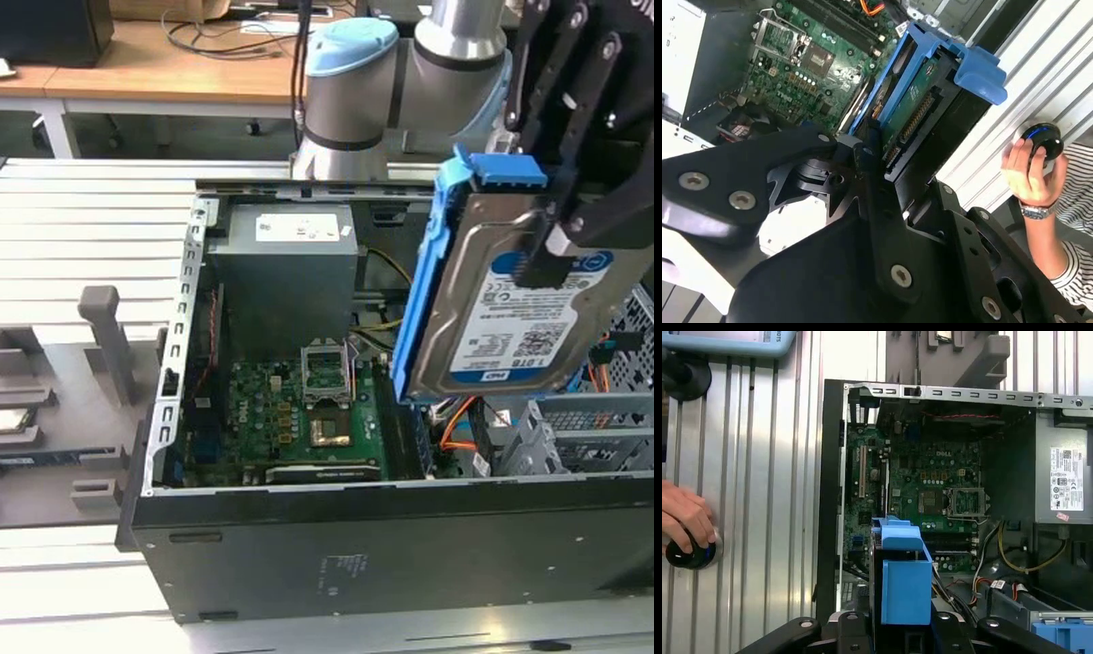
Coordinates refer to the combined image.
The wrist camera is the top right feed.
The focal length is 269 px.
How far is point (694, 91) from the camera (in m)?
0.32
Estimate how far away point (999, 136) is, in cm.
48.1
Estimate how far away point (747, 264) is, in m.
0.06
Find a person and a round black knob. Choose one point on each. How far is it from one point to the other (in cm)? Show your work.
Person: at (1028, 171), depth ≈ 43.9 cm
Round black knob: at (1043, 139), depth ≈ 42.6 cm
Gap across the image ≈ 5.6 cm
Depth gap = 43.9 - 42.6 = 1.3 cm
Straight-line distance = sqrt(gap across the image^2 + depth gap^2) = sqrt(5.6^2 + 1.3^2) = 5.7 cm
